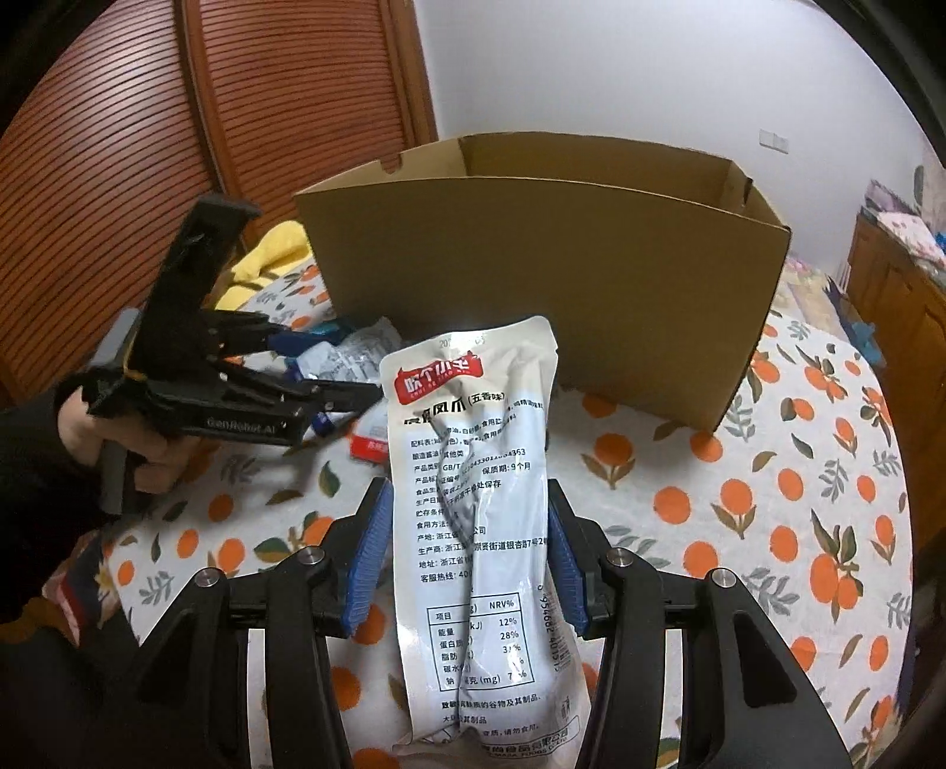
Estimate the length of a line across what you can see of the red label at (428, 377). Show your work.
True span ≈ 3.7 cm
Opposite edges: (395, 389), (480, 361)
Apparent span = √((480 − 395)² + (389 − 361)²) = 89 px
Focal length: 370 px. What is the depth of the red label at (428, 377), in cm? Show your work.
Depth = focal length × true span / apparent span = 370 × 3.7 / 89 = 15.4 cm
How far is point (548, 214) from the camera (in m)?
0.141
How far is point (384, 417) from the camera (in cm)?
21.0
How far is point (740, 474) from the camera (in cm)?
14.9
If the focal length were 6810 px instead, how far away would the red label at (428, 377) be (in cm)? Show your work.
Depth = focal length × true span / apparent span = 6810 × 3.7 / 89 = 283.1 cm
